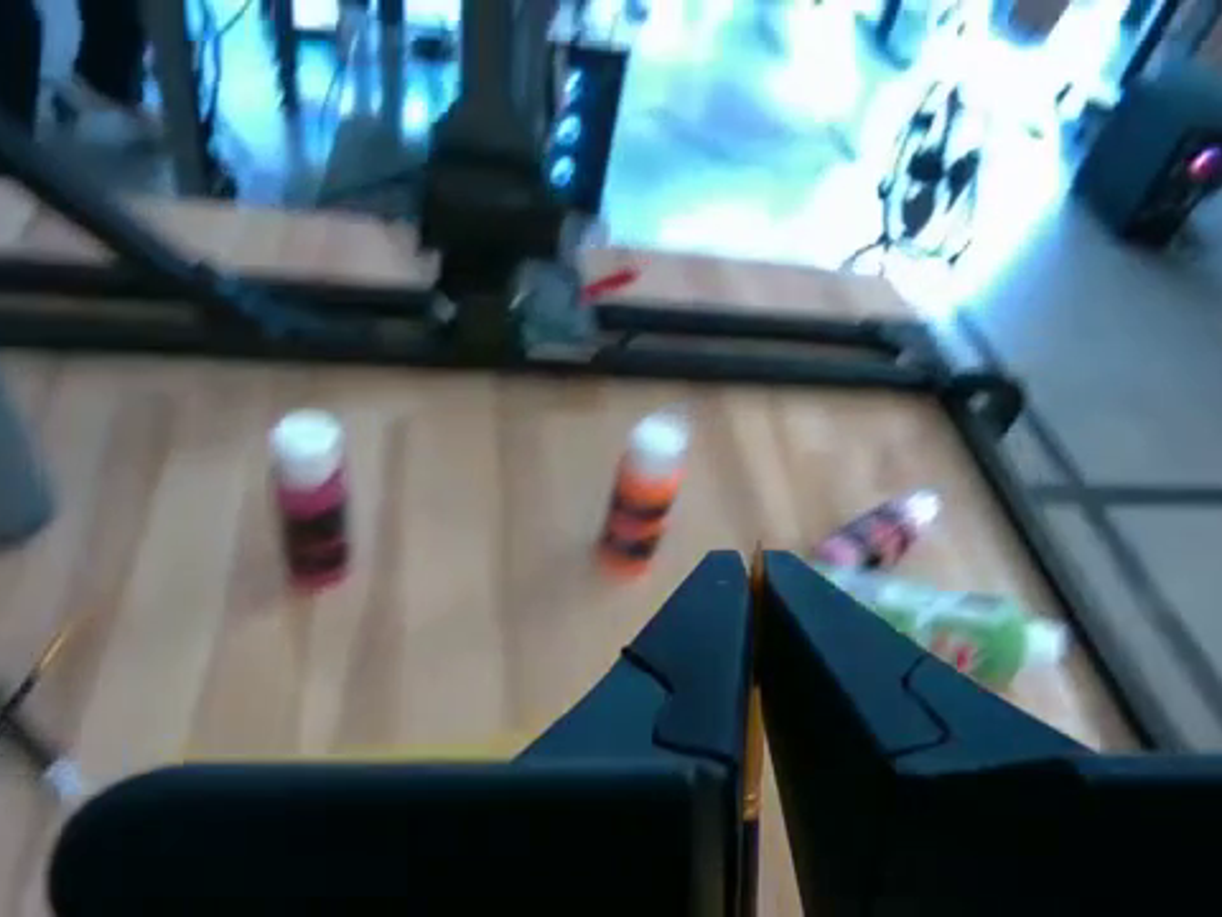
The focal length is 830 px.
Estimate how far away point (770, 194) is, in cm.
268.9
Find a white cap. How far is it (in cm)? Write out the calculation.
Location: (304, 441)
Opposite edges: (306, 411), (306, 487)
Span in pixels = 487 - 411 = 76 px
Physical span: about 3.5 cm
Distance = focal length * physical span / span in pixels = 830 * 3.5 / 76 = 38.2 cm
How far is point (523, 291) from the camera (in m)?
0.566
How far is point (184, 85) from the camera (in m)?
1.362
